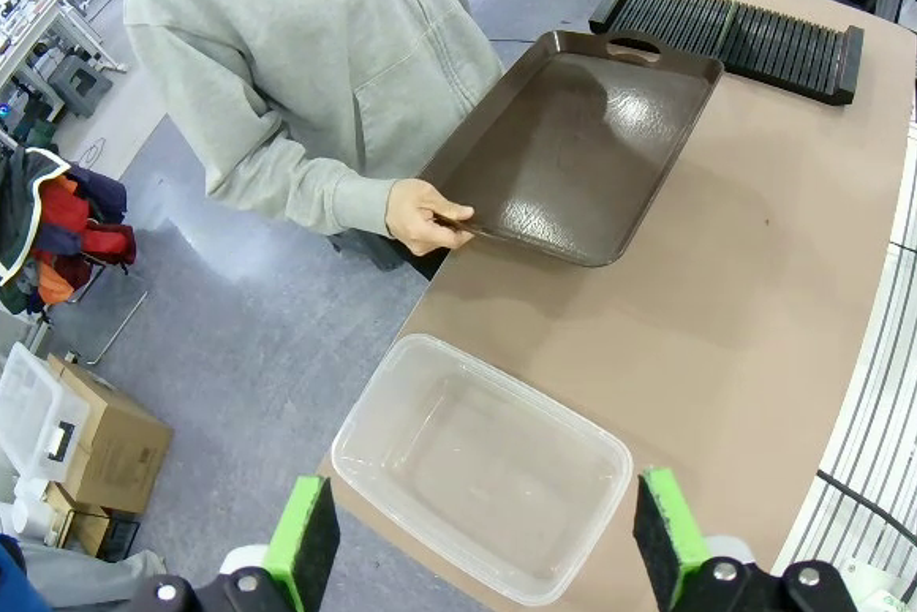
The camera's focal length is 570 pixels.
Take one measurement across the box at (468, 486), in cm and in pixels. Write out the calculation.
Physical size ≈ 21.8 cm
Edges: (429, 550), (529, 387)
Apparent size = √((529 − 429)² + (550 − 387)²) = 191 px
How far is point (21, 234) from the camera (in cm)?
166.9
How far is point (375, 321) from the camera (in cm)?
189.5
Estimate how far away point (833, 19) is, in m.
0.834
